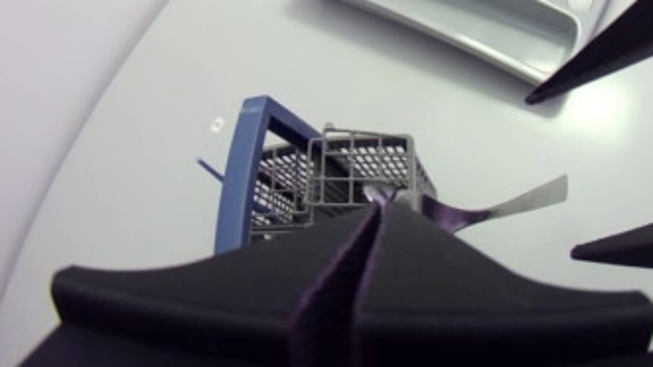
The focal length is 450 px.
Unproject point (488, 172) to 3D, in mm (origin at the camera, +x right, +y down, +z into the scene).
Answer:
(148, -7, 394)

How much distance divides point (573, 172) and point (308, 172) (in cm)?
23.7

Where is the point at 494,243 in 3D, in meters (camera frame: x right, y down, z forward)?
(0.145, 0.057, 0.374)

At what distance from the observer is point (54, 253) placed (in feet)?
1.962

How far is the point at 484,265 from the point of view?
0.219 feet

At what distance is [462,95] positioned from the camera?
0.426 m

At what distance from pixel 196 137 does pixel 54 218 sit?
30.8 cm

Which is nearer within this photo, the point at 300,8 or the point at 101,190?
the point at 300,8

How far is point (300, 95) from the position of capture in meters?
0.502

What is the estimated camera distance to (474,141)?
0.408 m

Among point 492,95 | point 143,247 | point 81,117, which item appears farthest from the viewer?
point 81,117

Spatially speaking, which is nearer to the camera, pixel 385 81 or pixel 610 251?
pixel 610 251

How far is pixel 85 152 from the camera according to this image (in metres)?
0.630

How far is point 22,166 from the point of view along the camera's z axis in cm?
60.5

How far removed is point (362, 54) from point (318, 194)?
0.774ft

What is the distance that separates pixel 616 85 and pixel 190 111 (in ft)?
1.653

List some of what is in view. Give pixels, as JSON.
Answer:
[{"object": "tray", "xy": [427, 10]}]

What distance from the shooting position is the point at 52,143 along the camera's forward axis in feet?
2.083
